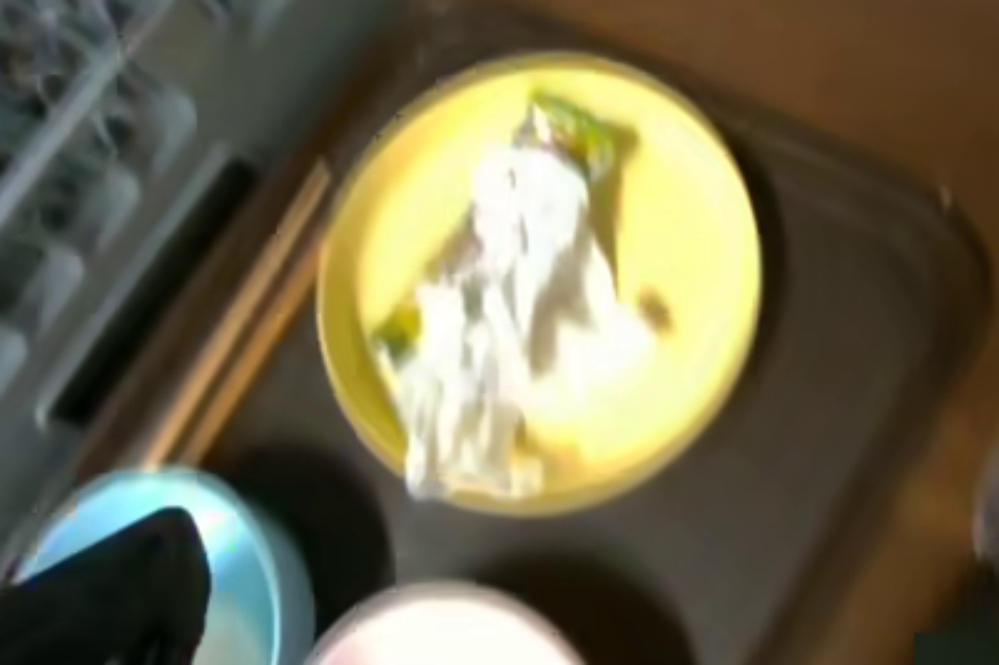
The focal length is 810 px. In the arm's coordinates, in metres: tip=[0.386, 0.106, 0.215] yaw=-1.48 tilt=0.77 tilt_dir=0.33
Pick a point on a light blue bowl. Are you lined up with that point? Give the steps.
Light blue bowl: pixel (277, 596)
Spot straight below the gripper: (721, 557)
Offset right in the image ≈ -0.153 m
Offset up in the image ≈ -0.015 m
Image right, in the arm's axes = (cos(yaw), sin(yaw)) = (cos(-1.48), sin(-1.48)) = (0.091, -0.996)
Image up, in the arm's axes = (-sin(yaw), cos(yaw)) = (0.996, 0.091)
Move = offset right × image right + offset up × image up = -0.153 × (0.091, -0.996) + (-0.015) × (0.996, 0.091) = (-0.029, 0.151) m
Goal = tip + move = (0.386, 0.106) + (-0.029, 0.151) = (0.357, 0.257) m
Length of the move = √((-0.029)² + 0.151²) = 0.154 m
Lined up (within 0.02 m)? 0.154 ≥ 0.02, so no
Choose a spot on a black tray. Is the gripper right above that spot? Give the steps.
Black tray: pixel (691, 569)
Spot straight below the gripper: (721, 557)
Offset right in the image ≈ -0.011 m
Offset up in the image ≈ -0.005 m
Image right, in the arm's axes = (cos(yaw), sin(yaw)) = (cos(-1.48), sin(-1.48)) = (0.091, -0.996)
Image up, in the arm's axes = (-sin(yaw), cos(yaw)) = (0.996, 0.091)
Move = offset right × image right + offset up × image up = -0.011 × (0.091, -0.996) + (-0.005) × (0.996, 0.091) = (-0.006, 0.011) m
Goal = tip + move = (0.386, 0.106) + (-0.006, 0.011) = (0.380, 0.117) m
Length of the move = √((-0.006)² + 0.011²) = 0.013 m
Lined up (within 0.02 m)? 0.013 < 0.02, so yes
